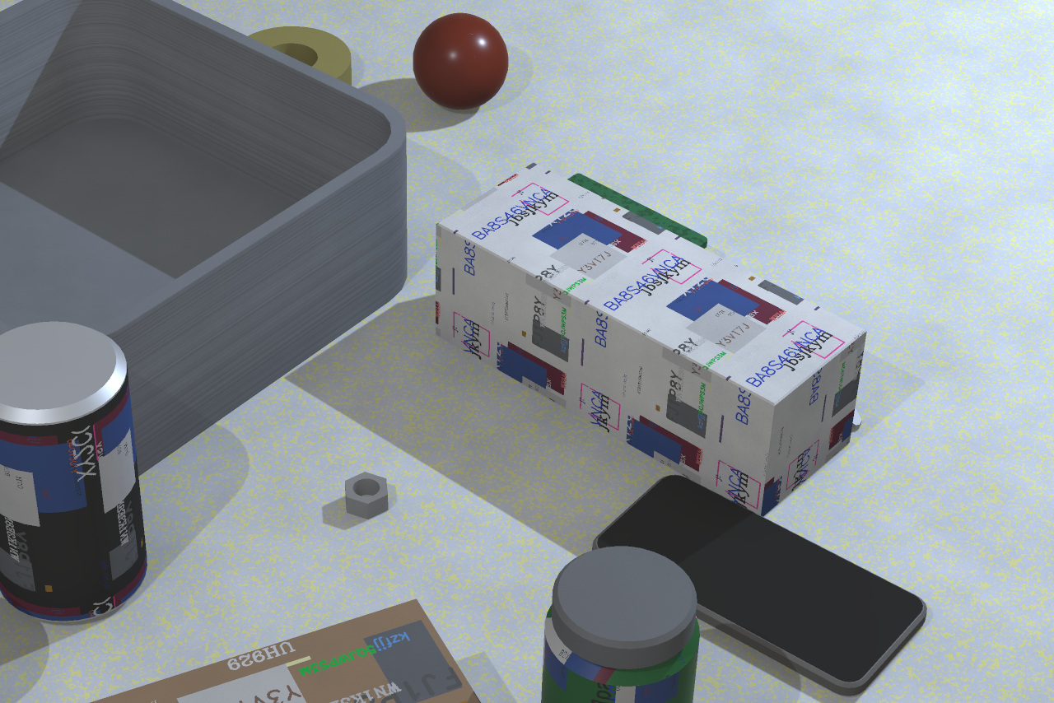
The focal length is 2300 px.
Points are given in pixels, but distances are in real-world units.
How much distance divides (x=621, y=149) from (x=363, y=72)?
169 millimetres

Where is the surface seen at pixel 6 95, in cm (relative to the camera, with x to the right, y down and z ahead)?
(-28.4, -14.0, 125.5)

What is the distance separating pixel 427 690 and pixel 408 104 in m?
0.53

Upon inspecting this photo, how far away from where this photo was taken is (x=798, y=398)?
3.429 ft

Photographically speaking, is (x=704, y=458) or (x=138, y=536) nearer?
(x=138, y=536)

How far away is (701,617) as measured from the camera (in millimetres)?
1017

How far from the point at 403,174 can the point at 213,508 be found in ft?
0.68

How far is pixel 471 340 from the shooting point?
1.16 meters

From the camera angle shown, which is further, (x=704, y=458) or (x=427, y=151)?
(x=427, y=151)

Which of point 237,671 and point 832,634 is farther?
point 832,634

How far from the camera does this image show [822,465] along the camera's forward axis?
110.2 cm

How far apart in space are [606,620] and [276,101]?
0.45m

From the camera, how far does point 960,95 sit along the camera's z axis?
1366 millimetres

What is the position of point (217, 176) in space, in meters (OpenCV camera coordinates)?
(-0.171, -0.097, 1.273)

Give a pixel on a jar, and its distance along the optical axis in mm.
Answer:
(621,630), 874 mm

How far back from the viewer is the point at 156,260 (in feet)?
3.97

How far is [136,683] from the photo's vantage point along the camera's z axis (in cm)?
98.2

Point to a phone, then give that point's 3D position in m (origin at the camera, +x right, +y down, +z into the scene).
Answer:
[772, 584], at (0.110, 0.104, 1.028)

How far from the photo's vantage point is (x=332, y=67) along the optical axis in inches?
52.51
